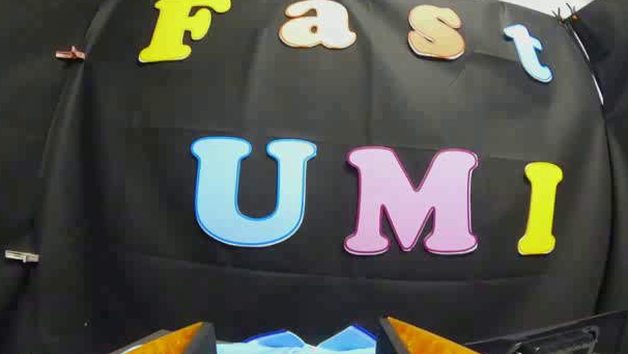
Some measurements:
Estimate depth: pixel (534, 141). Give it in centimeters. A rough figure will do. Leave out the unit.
80
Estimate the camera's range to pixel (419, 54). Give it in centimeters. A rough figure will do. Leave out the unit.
87
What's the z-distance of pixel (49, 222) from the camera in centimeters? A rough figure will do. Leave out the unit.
81
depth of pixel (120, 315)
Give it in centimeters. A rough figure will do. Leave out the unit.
79
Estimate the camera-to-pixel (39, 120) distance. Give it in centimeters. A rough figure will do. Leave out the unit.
82
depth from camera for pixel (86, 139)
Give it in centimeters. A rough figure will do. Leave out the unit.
88
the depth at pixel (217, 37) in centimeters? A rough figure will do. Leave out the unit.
91
